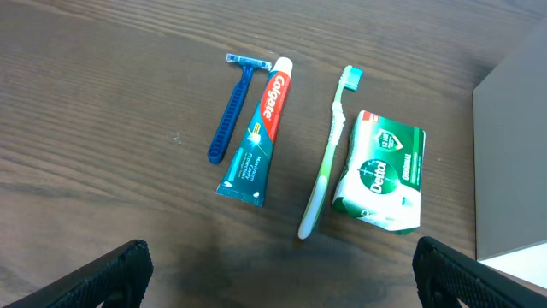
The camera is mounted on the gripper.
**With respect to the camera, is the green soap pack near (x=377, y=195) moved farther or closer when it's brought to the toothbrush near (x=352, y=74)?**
farther

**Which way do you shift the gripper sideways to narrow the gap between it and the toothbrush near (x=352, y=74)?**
right

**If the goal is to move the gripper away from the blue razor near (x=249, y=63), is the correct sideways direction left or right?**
right

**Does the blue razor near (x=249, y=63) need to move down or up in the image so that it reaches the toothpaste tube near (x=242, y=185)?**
down

